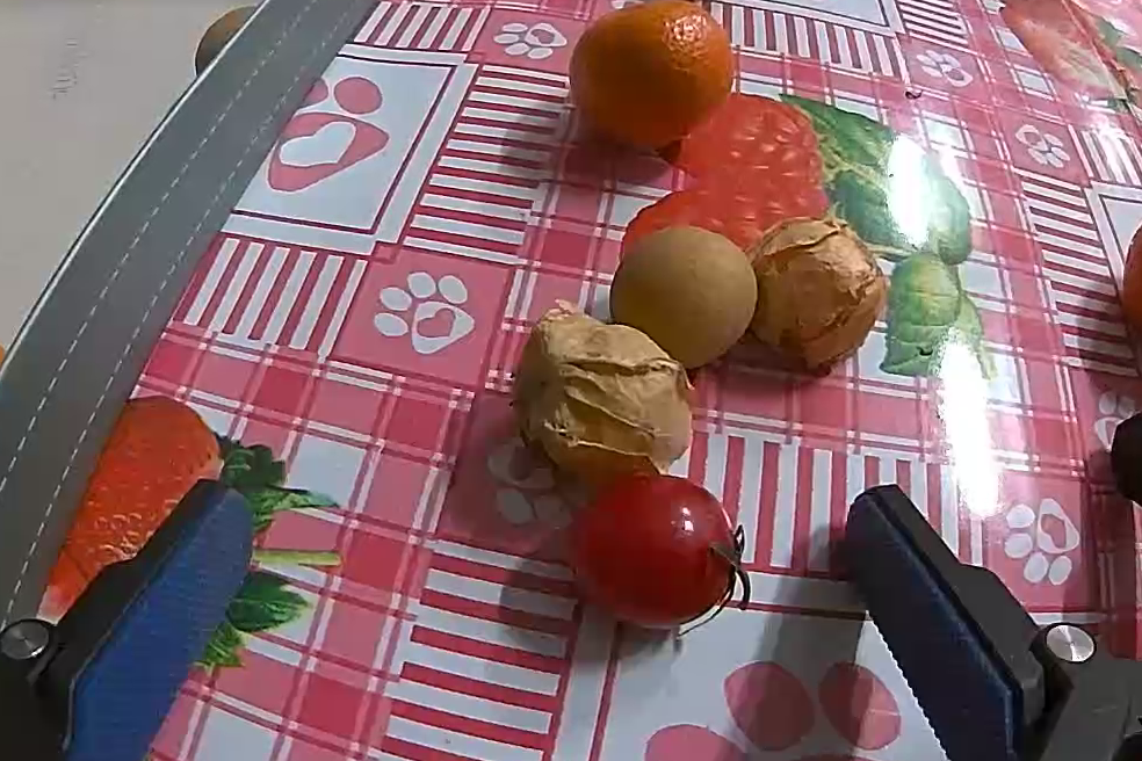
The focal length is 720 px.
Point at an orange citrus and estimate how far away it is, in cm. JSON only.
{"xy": [653, 69], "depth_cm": 14.4}
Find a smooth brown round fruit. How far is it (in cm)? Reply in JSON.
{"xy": [686, 289], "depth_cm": 11.7}
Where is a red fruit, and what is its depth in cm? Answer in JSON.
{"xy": [653, 551], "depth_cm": 9.2}
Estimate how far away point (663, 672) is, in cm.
9.9
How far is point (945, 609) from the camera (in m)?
0.07
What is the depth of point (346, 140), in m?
0.17
